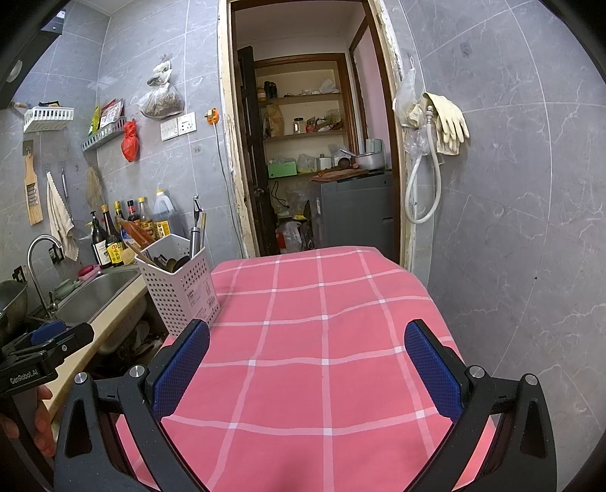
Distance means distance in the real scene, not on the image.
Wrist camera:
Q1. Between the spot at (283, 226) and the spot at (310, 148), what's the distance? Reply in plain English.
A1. Roughly 0.84 metres.

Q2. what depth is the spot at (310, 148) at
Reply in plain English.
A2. About 2.07 metres from the camera.

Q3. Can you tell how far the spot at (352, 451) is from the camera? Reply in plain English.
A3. Looks like 0.16 metres.

